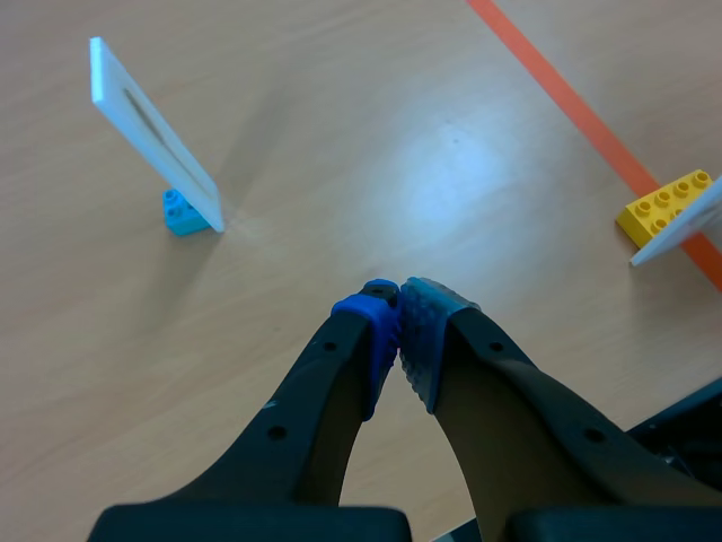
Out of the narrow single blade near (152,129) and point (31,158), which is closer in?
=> the narrow single blade near (152,129)
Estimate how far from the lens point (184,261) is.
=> approx. 348 mm
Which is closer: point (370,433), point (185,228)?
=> point (370,433)
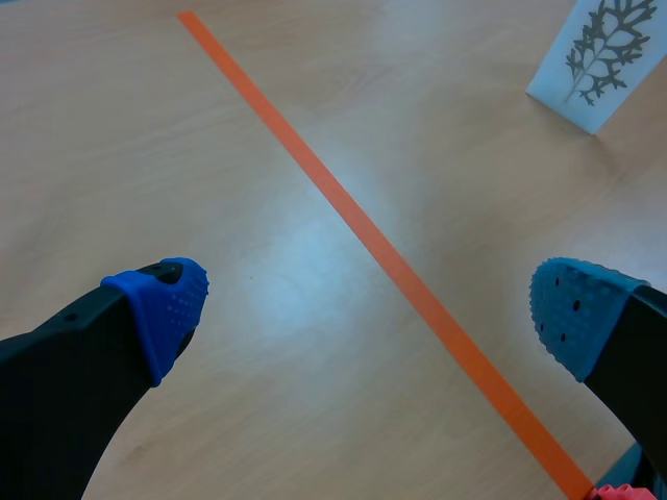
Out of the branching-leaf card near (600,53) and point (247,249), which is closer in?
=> point (247,249)
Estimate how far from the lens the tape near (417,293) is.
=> approx. 315 mm
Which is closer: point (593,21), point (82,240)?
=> point (82,240)
